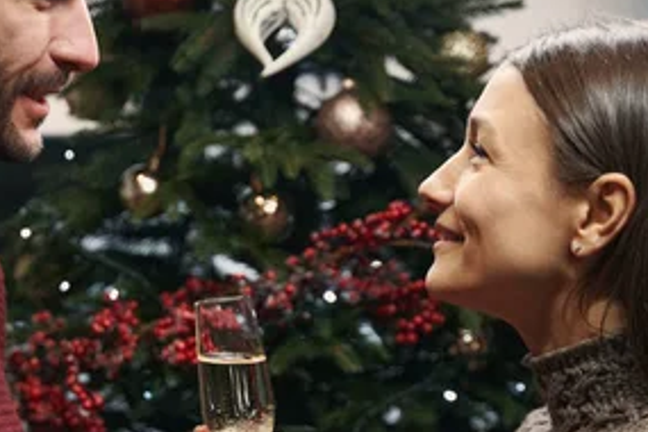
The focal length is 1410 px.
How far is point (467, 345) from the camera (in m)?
2.90
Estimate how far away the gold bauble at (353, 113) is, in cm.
292.2
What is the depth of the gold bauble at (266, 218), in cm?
293.8
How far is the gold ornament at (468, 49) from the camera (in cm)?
293.9
